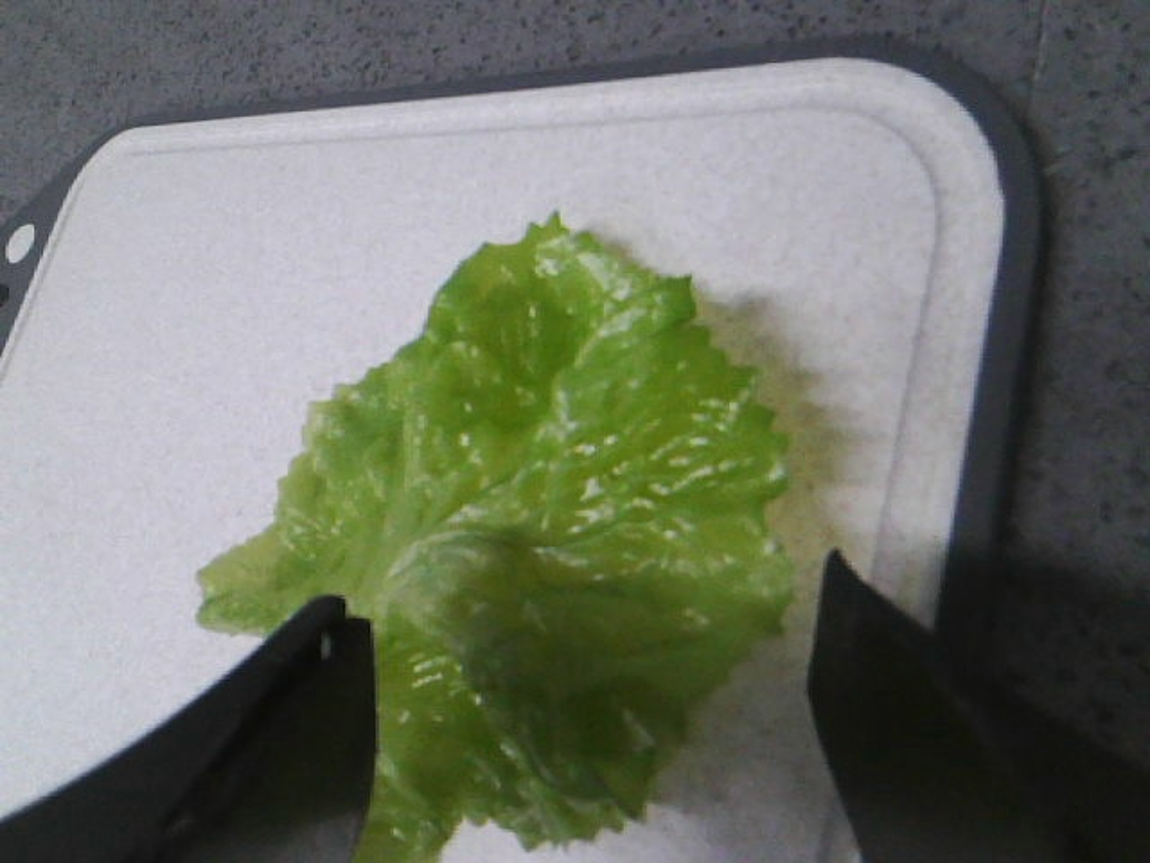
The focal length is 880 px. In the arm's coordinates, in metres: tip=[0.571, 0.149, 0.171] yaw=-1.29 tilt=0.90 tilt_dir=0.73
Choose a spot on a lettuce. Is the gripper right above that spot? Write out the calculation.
Lettuce: at (539, 522)
Where the gripper would land: (664, 673)
Error right in the picture ~ -0.016 m
Error up in the picture ~ 0.024 m
Picture right, in the arm's axes = (cos(yaw), sin(yaw)) = (cos(-1.29), sin(-1.29)) = (0.277, -0.961)
Picture up, in the arm's axes = (-sin(yaw), cos(yaw)) = (0.961, 0.277)
Move = error right * picture right + error up * picture up = -0.016 * (0.277, -0.961) + 0.024 * (0.961, 0.277) = (0.019, 0.022) m
Target = tip + move = (0.571, 0.149) + (0.019, 0.022) = (0.590, 0.171) m
Length of the move = sqrt(0.019**2 + 0.022**2) = 0.029 m
Lined up (within 0.02 m)? 0.029 >= 0.02, so no
